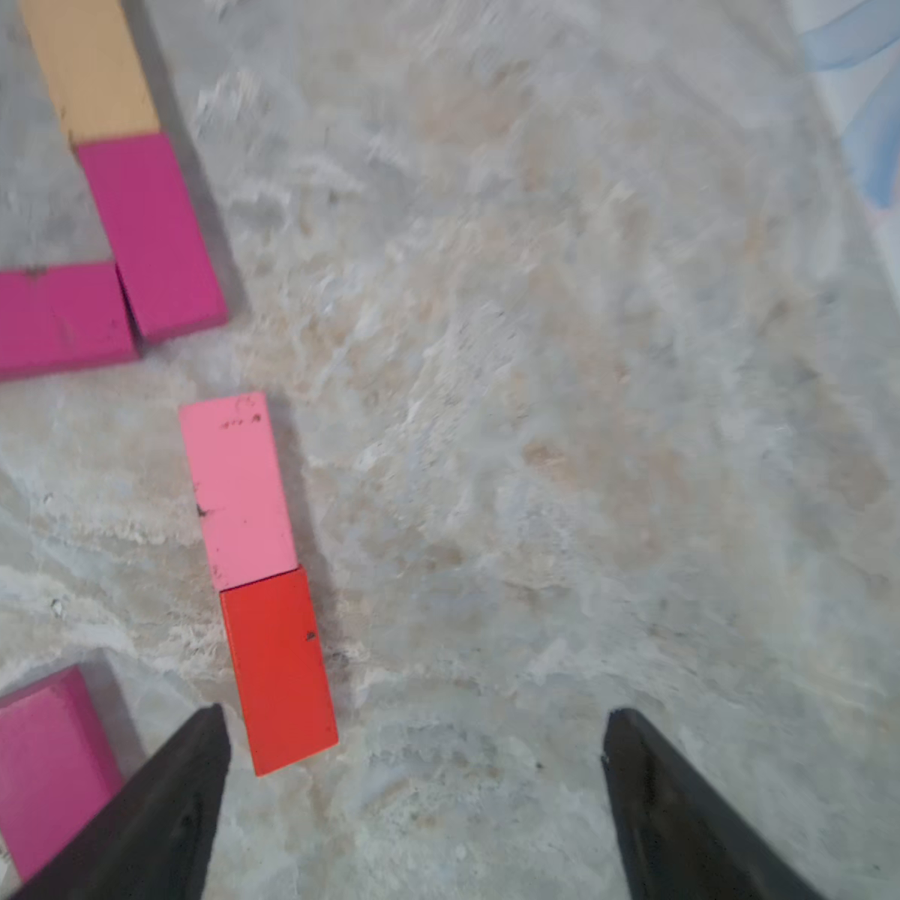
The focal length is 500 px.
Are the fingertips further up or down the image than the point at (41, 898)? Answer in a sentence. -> In the image, the fingertips appear further up.
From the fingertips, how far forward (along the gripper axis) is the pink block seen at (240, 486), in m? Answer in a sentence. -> Ignoring sideways offset, the pink block seen at (240, 486) is ahead of the fingertips along the gripper's pointing direction by 0.093 m.
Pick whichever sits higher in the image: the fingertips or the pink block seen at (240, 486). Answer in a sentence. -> The pink block seen at (240, 486) is higher in the image.
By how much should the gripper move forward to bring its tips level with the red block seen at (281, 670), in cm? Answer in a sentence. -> To be level with the red block seen at (281, 670), the gripper must still advance 6.6 cm.
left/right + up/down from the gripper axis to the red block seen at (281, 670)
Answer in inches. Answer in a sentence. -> In the gripper frame, pointing the fingers straight at the red block seen at (281, 670) calls for a shift of 2.1 in left and 2.3 in down.
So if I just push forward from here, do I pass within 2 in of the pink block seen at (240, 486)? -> no
